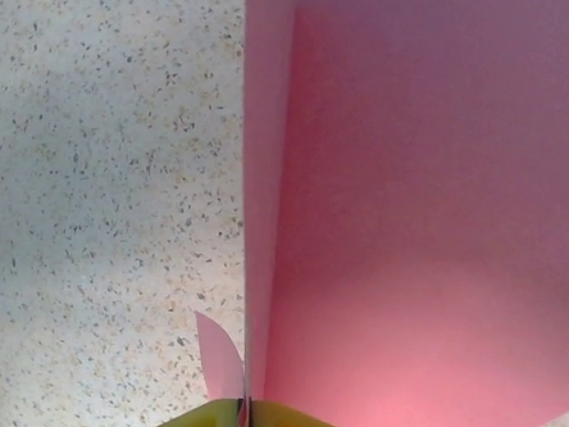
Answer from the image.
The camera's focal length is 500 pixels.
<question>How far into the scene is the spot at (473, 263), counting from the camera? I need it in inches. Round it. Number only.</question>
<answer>7</answer>
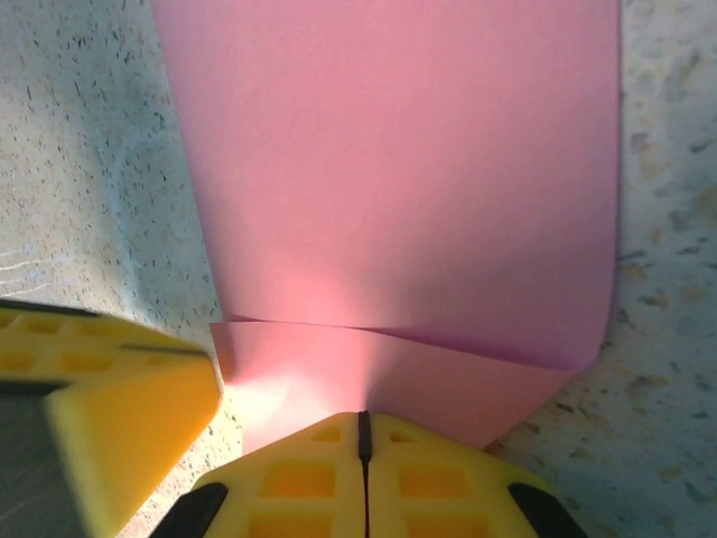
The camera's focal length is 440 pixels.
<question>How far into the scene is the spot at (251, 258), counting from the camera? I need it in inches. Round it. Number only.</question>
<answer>4</answer>
